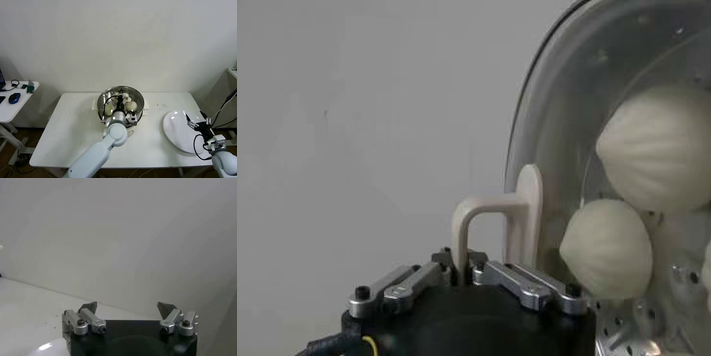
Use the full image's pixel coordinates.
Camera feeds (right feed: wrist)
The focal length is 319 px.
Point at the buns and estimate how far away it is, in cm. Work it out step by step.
Location: (666, 145)
Edge pixels: (645, 91), (696, 209)
Size in pixels = sqrt((696 - 645)^2 + (209 - 91)^2) = 129 px
Real size ≈ 7.2 cm
Distance = focal length * real size / size in pixels = 319 * 7.2 / 129 = 17.8 cm
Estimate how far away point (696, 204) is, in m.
0.175
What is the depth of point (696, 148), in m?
0.160
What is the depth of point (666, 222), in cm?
21.3
